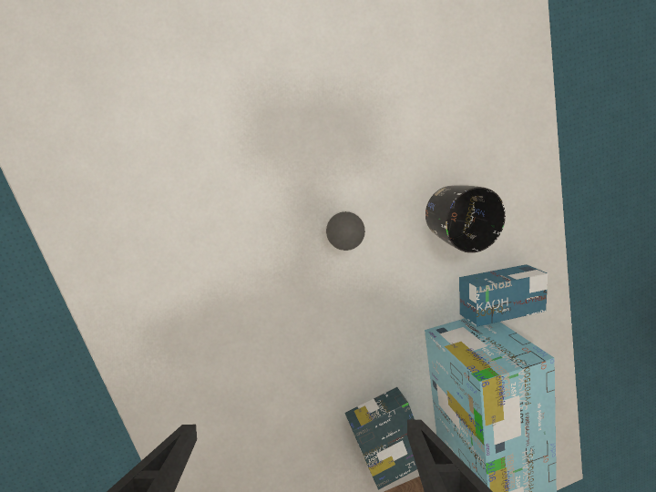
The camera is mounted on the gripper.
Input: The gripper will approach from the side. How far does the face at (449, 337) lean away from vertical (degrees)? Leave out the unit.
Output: 0
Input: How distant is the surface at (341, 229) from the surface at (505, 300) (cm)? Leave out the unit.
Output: 23.1
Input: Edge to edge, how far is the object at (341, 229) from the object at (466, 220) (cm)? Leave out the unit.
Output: 8.2
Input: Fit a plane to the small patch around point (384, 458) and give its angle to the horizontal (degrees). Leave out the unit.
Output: 0
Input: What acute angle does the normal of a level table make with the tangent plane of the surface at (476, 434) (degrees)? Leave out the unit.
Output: 0
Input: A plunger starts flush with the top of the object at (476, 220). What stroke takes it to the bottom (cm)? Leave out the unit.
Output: 5.1
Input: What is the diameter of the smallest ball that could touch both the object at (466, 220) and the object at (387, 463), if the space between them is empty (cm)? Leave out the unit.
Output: 20.3
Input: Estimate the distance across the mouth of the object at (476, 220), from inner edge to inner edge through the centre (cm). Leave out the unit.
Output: 7.0
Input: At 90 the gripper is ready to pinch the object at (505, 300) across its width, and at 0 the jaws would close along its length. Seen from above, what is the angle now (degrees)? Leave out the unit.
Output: 5
